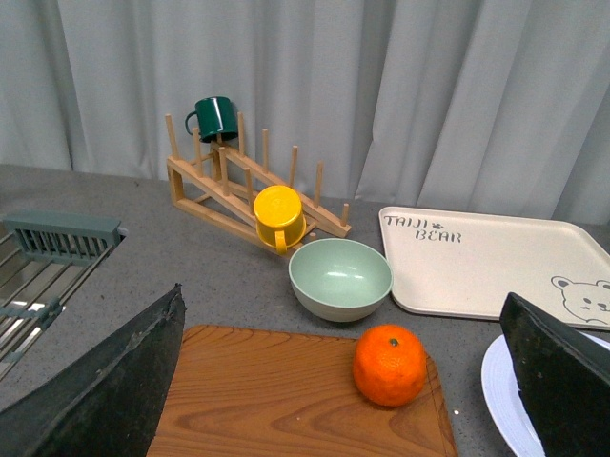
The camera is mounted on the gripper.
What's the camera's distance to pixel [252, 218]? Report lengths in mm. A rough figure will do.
599 millimetres
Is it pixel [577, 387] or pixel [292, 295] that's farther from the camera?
pixel [292, 295]
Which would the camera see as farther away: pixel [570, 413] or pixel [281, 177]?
pixel [281, 177]
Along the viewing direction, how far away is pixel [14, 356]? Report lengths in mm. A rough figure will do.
433 millimetres
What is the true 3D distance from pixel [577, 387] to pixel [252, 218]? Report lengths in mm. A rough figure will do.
545 millimetres
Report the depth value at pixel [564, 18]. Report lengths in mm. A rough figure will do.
569 millimetres
